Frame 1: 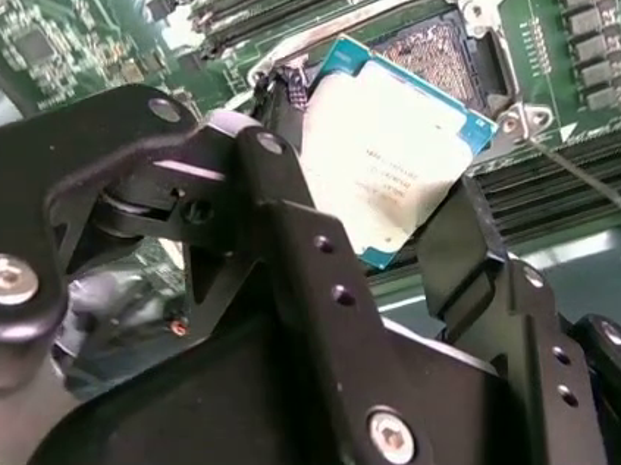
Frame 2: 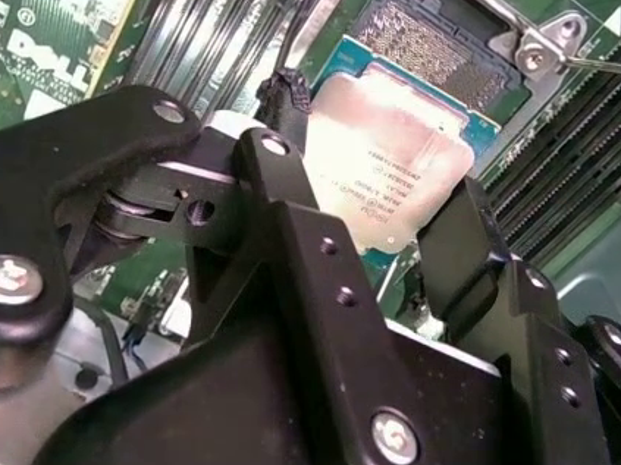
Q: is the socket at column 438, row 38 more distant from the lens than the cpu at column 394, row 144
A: yes
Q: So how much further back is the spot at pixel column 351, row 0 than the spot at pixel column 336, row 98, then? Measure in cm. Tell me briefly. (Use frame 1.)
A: 6.1 centimeters farther.
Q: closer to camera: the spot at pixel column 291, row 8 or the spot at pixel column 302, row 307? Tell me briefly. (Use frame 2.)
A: That's the spot at pixel column 302, row 307.
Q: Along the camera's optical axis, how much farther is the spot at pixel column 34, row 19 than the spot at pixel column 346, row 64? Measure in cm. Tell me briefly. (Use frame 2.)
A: Something like 3.2 centimeters.
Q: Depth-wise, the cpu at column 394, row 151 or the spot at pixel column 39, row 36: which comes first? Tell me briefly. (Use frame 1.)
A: The nearer one is the cpu at column 394, row 151.
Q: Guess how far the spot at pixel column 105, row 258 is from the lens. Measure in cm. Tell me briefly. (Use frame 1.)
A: Around 10.6 centimeters.
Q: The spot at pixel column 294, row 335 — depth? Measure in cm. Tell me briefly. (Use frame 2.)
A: 7.7 centimeters, roughly.
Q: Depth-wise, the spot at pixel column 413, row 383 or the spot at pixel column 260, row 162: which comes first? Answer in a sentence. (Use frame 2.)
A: The spot at pixel column 413, row 383 is the nearer one.
